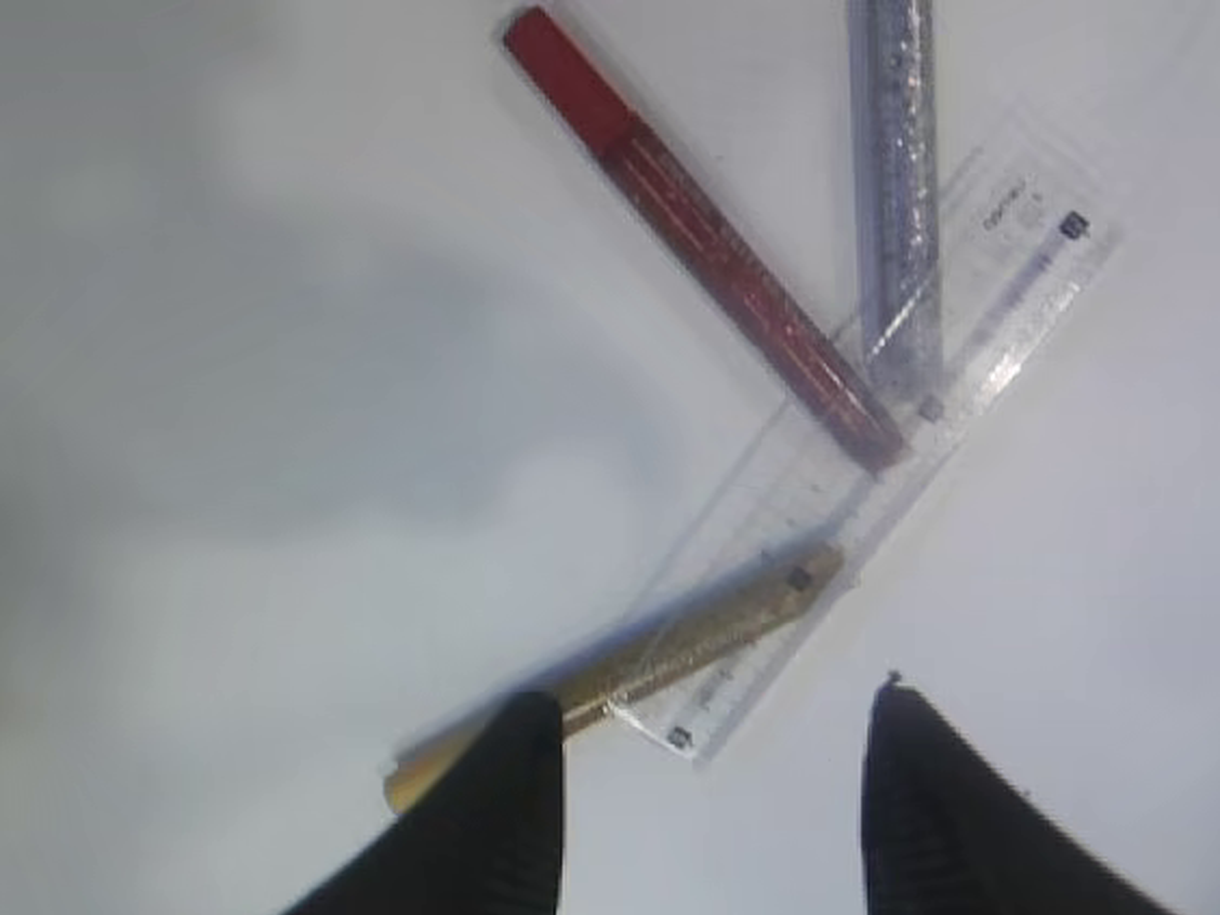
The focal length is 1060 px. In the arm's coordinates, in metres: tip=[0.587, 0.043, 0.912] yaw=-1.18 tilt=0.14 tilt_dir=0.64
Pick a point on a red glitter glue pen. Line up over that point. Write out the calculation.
Red glitter glue pen: pixel (637, 161)
Where the gripper would land: (726, 486)
Gap right in the image ≈ -0.021 m
Gap up in the image ≈ 0.075 m
Image right, in the arm's axes = (cos(yaw), sin(yaw)) = (cos(-1.18), sin(-1.18)) = (0.381, -0.925)
Image up, in the arm's axes = (-sin(yaw), cos(yaw)) = (0.925, 0.381)
Move = gap right × image right + gap up × image up = -0.021 × (0.381, -0.925) + 0.075 × (0.925, 0.381) = (0.061, 0.048) m
Goal = tip + move = (0.587, 0.043) + (0.061, 0.048) = (0.648, 0.091) m
Length of the move = √(0.061² + 0.048²) = 0.078 m
Lined up before moving (within 0.02 m)? 0.078 ≥ 0.02, so no
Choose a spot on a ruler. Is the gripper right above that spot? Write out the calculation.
Ruler: pixel (1026, 228)
Where the gripper would land: (726, 486)
Gap right in the image ≈ 0.065 m
Gap up in the image ≈ 0.061 m
Image right, in the arm's axes = (cos(yaw), sin(yaw)) = (cos(-1.18), sin(-1.18)) = (0.381, -0.925)
Image up, in the arm's axes = (-sin(yaw), cos(yaw)) = (0.925, 0.381)
Move = gap right × image right + gap up × image up = 0.065 × (0.381, -0.925) + 0.061 × (0.925, 0.381) = (0.081, -0.037) m
Goal = tip + move = (0.587, 0.043) + (0.081, -0.037) = (0.668, 0.006) m
Length of the move = √(0.081² + (-0.037)²) = 0.089 m
Lined up (within 0.02 m)? 0.089 ≥ 0.02, so no
